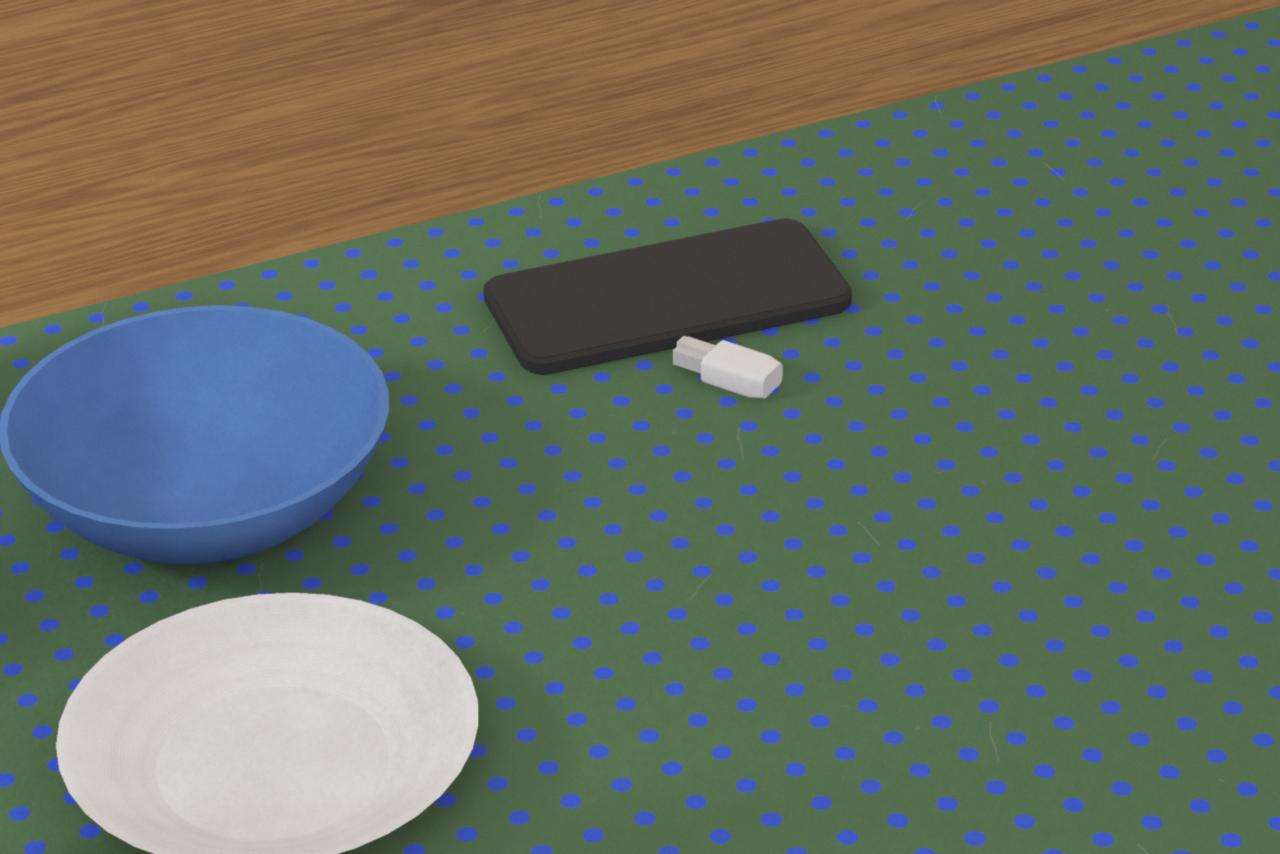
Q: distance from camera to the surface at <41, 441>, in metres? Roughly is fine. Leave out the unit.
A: 1.2
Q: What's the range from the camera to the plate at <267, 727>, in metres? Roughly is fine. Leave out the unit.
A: 1.1
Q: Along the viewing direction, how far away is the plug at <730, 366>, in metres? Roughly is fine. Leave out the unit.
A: 1.3
